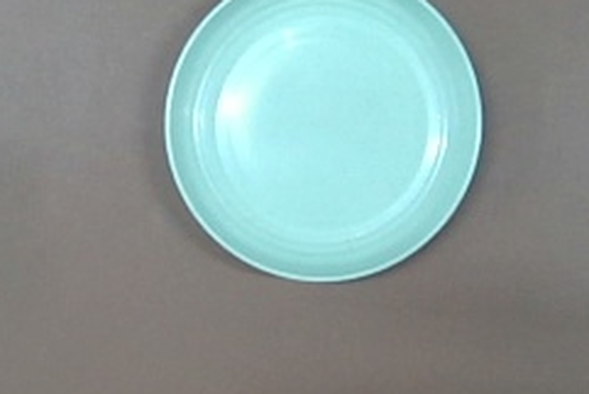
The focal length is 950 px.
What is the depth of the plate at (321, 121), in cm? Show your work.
Real size ≈ 20.0 cm
Opposite edges: (164, 123), (482, 123)
Size in pixels = 482 − 164 = 318 px
Depth = focal length × real size ÷ size in pixels = 950 × 20.0 ÷ 318 = 59.7 cm
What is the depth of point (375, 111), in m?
0.613
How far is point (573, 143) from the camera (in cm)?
61.6
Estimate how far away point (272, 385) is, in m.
0.633
